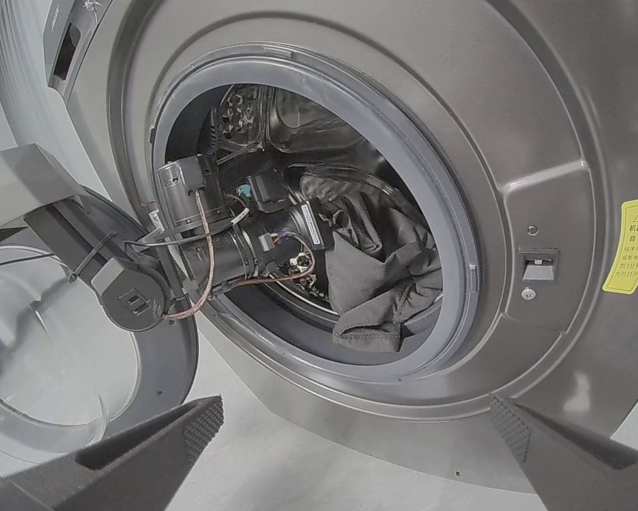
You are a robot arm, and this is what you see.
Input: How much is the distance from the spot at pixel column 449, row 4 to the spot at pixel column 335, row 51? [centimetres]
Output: ~5.9cm.
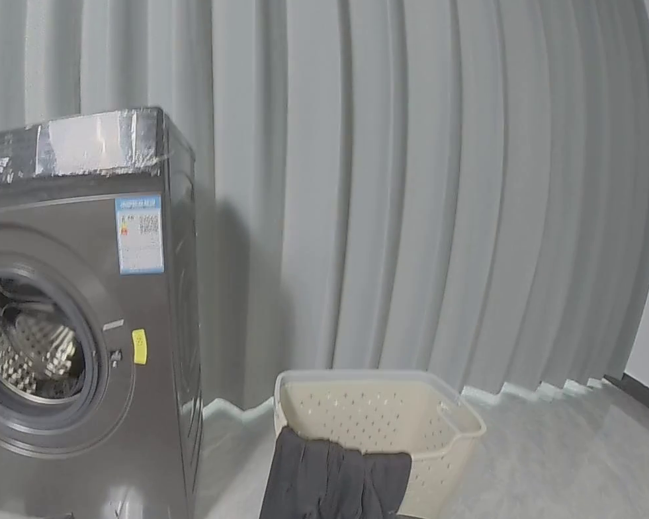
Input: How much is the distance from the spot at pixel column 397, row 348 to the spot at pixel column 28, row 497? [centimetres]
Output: ~124.0cm.
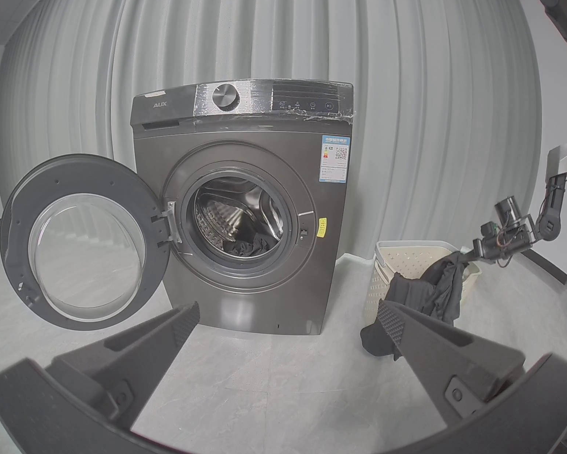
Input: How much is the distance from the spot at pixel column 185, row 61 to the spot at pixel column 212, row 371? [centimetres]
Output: ~143.4cm.
